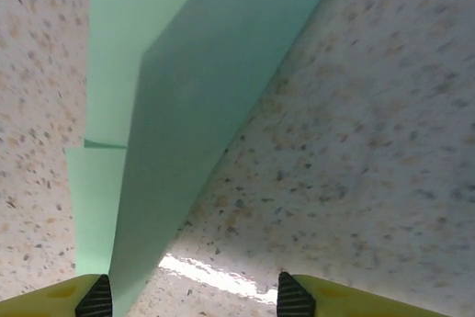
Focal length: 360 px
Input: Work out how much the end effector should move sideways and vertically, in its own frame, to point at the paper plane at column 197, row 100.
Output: 0.1 cm right, 3.8 cm up.
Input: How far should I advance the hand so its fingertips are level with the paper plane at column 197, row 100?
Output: 4.5 cm.
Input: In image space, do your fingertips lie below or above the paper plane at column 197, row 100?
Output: Below.
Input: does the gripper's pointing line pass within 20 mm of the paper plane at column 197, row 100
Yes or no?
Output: No.
